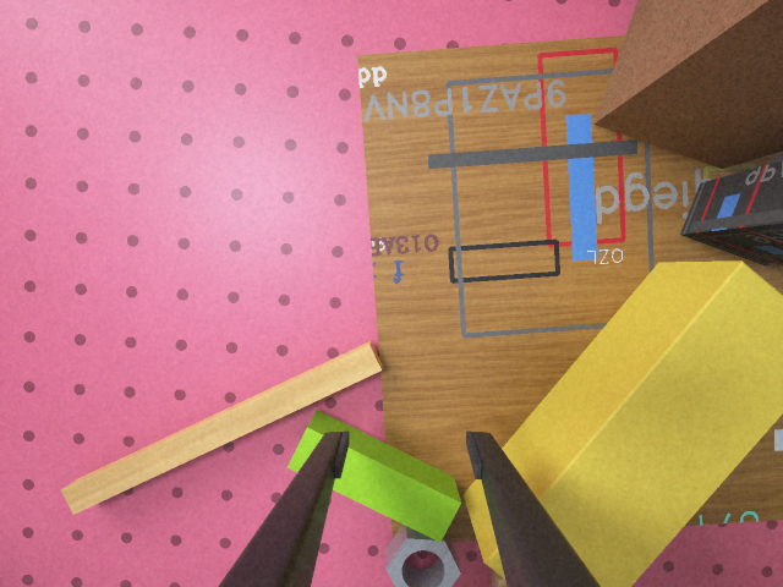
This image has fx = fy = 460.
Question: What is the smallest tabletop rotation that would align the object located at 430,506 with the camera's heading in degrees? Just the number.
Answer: 66

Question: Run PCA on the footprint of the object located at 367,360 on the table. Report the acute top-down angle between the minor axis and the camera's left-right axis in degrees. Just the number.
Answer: 62

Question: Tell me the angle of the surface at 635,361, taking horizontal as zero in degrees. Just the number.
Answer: 90

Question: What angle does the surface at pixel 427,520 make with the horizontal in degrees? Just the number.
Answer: 0

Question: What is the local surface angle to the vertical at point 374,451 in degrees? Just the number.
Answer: 0

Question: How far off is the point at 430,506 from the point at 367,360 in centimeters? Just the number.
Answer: 6

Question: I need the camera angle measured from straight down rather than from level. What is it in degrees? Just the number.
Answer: 3

